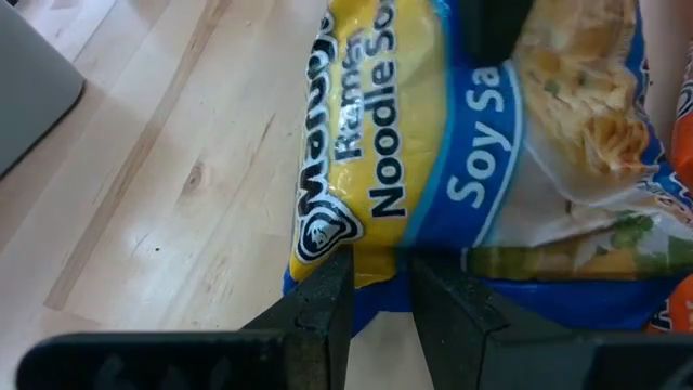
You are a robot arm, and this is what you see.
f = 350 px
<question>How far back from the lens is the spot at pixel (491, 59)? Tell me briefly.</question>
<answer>From the lens, the spot at pixel (491, 59) is about 8.3 cm away.</answer>
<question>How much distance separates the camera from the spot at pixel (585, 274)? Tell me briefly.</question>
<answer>In this image, the depth of the spot at pixel (585, 274) is roughly 8.6 cm.</answer>
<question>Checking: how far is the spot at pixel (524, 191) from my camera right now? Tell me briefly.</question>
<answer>The range from the camera to the spot at pixel (524, 191) is 8.5 cm.</answer>
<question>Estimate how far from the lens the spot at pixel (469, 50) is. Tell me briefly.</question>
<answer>From the lens, the spot at pixel (469, 50) is about 8.4 cm away.</answer>
